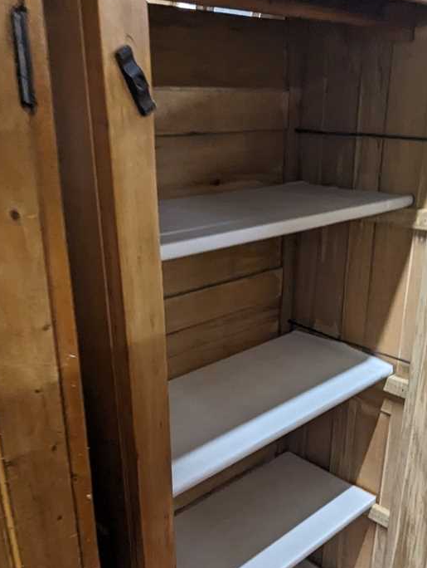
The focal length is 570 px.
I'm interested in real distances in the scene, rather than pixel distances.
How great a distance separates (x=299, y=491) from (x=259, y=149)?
2.84 ft

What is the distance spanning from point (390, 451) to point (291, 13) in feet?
3.17

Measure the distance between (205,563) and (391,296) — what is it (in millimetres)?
735

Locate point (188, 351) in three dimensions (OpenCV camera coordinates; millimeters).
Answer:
(-56, 164, 1331)

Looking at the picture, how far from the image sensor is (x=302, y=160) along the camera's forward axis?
4.63 ft

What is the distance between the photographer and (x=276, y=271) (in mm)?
1472

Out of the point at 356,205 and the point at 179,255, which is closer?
the point at 179,255

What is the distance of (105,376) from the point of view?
2.41ft

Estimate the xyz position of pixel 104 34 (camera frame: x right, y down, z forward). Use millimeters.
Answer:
(-108, -247, 624)

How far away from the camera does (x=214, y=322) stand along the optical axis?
1.36 metres

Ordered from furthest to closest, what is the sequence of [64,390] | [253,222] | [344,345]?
[344,345] → [253,222] → [64,390]

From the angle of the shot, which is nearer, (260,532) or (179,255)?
(179,255)

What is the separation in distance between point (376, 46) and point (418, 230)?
0.38 m

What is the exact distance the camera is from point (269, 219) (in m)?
0.98

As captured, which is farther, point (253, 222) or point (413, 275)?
point (413, 275)

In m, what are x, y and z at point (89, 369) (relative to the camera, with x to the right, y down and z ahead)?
(-0.16, 0.12, 0.76)

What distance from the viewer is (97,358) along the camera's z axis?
2.42ft

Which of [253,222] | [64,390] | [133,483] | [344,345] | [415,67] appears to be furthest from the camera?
[344,345]

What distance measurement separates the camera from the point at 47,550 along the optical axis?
1.99 ft

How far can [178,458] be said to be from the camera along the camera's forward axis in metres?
0.97

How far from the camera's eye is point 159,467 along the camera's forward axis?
764mm

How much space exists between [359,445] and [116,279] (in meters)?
0.99

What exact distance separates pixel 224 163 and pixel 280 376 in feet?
1.60
